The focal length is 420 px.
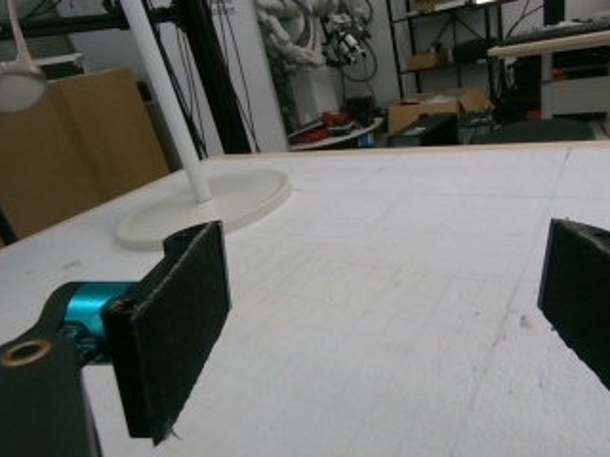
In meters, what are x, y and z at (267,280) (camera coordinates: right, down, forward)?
(-0.027, 0.040, 0.318)

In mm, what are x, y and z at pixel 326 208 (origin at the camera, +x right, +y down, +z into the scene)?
(23, -20, 424)

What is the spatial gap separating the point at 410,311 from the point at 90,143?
1880 millimetres

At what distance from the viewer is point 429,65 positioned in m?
2.944

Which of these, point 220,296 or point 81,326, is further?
point 220,296

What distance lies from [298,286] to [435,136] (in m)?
1.602

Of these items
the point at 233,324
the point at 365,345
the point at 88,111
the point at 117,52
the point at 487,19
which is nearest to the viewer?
the point at 365,345

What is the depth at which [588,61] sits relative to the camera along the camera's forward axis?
2011 mm

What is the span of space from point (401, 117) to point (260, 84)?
900 mm

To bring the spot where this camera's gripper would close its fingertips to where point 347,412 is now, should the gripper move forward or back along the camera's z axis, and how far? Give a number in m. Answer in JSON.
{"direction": "forward", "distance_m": 0.078}

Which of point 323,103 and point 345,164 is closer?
point 345,164

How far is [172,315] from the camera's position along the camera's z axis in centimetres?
7.7

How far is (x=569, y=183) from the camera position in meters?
0.337

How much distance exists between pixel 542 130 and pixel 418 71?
2.068 m

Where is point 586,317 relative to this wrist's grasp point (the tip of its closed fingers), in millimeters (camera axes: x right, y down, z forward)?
(39, 12, -31)

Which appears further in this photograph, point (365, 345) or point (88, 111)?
point (88, 111)

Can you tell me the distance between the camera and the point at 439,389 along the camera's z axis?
18.6 cm

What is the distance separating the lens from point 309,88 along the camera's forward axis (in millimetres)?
2990

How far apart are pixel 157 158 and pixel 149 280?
213.5 centimetres

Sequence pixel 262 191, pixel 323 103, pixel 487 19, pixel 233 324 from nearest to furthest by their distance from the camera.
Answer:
1. pixel 233 324
2. pixel 262 191
3. pixel 487 19
4. pixel 323 103

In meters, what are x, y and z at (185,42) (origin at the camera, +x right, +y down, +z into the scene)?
(-0.413, -0.652, 1.486)

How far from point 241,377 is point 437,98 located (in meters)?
2.699

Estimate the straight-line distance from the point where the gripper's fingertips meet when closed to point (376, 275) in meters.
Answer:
0.180

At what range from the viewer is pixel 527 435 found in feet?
0.507

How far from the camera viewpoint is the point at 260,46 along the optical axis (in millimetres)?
2331

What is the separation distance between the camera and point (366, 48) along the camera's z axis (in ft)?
10.399

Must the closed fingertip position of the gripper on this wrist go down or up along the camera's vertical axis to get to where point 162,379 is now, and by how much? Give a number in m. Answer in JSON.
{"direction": "down", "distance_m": 0.020}
